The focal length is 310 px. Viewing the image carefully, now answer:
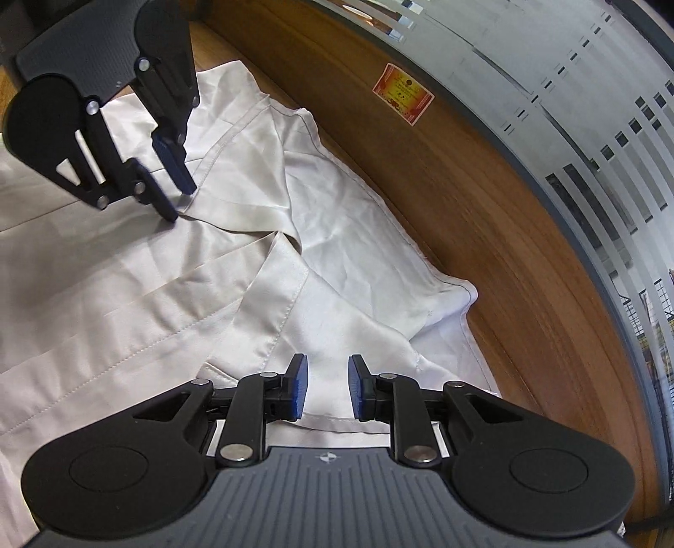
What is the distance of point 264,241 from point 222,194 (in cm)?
5.7

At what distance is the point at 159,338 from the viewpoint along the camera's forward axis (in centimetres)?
16.4

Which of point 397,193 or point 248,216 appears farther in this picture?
point 397,193

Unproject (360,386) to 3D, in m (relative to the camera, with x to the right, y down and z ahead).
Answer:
(0.007, 0.032, 0.102)

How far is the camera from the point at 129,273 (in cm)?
17.1

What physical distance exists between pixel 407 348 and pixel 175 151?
218mm

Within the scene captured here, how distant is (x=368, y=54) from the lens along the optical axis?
27.1 centimetres

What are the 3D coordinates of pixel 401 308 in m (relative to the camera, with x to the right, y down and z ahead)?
(0.053, 0.016, 0.267)

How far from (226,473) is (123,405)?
0.439 feet

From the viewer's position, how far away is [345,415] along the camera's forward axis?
19.7cm

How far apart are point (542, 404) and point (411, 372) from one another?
205 mm

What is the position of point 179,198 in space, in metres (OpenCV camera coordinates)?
(-0.125, -0.071, 0.215)

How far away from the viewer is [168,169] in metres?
0.182

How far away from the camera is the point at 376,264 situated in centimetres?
27.8

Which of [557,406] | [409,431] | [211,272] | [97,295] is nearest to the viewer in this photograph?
[409,431]

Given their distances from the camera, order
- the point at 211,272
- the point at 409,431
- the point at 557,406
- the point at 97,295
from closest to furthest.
the point at 409,431 → the point at 97,295 → the point at 211,272 → the point at 557,406

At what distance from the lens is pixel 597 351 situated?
231mm

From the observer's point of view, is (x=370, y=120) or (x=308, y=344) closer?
(x=308, y=344)

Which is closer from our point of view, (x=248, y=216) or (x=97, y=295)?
(x=97, y=295)

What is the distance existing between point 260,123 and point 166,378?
0.275 metres

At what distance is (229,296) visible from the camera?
200 mm

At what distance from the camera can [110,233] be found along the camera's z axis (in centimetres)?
17.5

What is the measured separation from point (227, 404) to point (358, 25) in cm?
37.5
